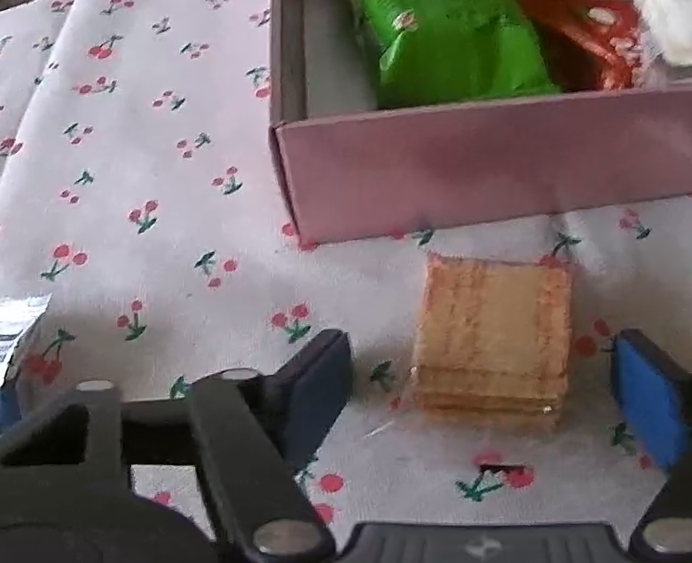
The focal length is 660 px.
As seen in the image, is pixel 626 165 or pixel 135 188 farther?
pixel 135 188

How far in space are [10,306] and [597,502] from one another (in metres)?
0.166

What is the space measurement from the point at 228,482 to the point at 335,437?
82 mm

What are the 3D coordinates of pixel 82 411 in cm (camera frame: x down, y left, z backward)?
(2.0, 4.0, -9.3)

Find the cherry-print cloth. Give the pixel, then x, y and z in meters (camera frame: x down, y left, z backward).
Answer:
(132, 138), at (-0.050, 0.081, -0.233)

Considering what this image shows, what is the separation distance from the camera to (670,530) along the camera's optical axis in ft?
0.195

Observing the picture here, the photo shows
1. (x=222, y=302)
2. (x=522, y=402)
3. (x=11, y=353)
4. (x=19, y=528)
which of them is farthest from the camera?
(x=222, y=302)

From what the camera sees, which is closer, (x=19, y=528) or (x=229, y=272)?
(x=19, y=528)

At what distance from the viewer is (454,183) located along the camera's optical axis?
0.574ft

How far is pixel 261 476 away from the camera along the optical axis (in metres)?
0.078

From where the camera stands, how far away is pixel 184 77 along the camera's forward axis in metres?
0.251

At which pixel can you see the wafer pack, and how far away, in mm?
[491,344], 144 mm

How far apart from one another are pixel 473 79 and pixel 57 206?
0.487 ft

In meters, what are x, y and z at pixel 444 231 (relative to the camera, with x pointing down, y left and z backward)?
(-0.014, -0.028, -0.189)

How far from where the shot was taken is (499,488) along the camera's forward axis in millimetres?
143

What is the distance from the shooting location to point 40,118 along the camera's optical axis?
249 mm

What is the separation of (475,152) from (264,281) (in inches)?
2.72

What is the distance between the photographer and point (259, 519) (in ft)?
0.228

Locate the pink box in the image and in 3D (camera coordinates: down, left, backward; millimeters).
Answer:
(620, 155), at (-34, -76, -171)

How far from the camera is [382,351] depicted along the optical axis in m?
0.169

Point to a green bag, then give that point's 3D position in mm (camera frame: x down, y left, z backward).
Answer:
(434, 22), at (-75, -24, -180)
